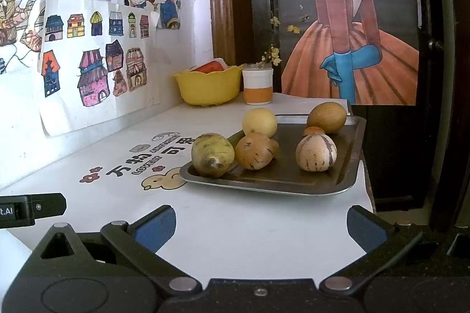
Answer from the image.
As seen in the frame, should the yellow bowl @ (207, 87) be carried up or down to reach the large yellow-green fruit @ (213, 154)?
down

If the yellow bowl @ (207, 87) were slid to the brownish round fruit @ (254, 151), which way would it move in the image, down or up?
down

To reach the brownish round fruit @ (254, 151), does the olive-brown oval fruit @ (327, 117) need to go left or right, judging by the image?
left

